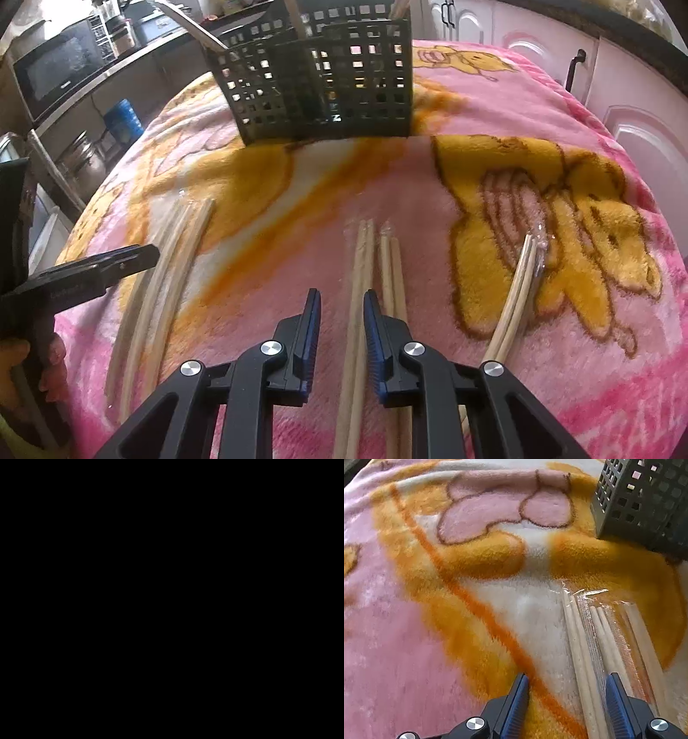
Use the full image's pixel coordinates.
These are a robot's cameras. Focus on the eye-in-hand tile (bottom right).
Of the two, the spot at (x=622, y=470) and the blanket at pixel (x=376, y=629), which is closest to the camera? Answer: It looks like the blanket at pixel (x=376, y=629) is nearer.
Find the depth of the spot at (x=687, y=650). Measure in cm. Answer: It's 13.6 cm away.
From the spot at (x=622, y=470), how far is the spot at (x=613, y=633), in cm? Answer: Just about 13.3 cm.
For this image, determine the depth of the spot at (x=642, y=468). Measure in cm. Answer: Roughly 14.9 cm from the viewpoint.
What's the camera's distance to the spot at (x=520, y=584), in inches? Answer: Maybe 6.2 in.
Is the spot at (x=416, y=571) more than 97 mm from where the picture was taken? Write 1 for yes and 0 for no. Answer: 1
